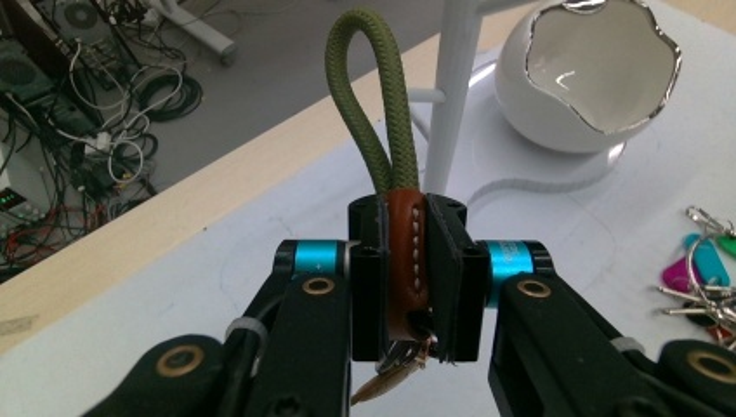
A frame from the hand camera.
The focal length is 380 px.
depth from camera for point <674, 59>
About 11.6 in from the camera.

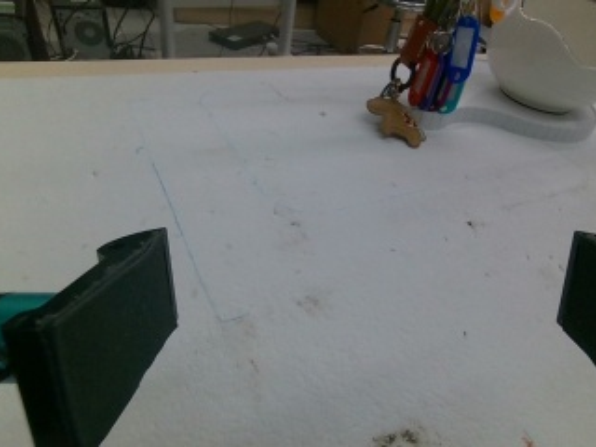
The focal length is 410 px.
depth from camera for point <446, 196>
About 10.8 in from the camera.

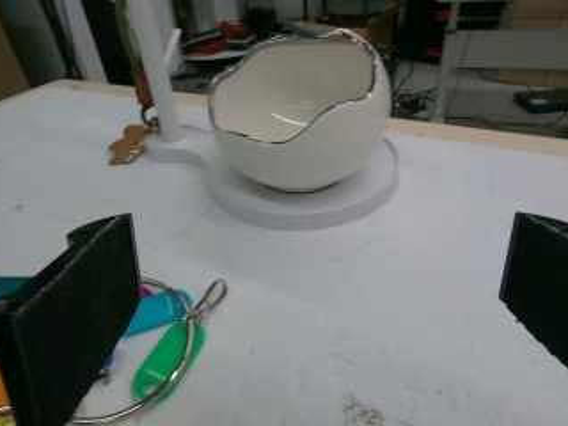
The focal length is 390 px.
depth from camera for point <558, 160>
About 13.3 in from the camera.

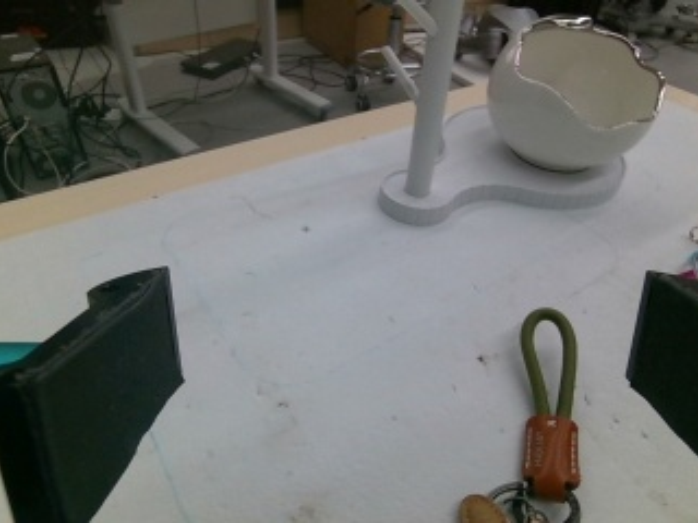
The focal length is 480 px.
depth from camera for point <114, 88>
About 71.3 in from the camera.

